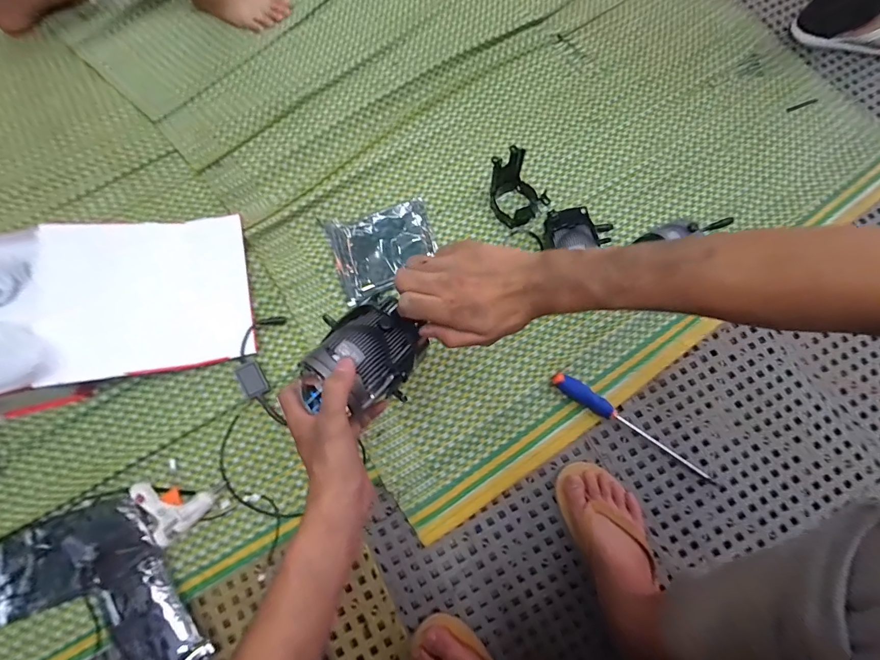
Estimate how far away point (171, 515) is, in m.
0.614
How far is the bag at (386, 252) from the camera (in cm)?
75.1
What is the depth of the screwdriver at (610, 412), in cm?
65.2
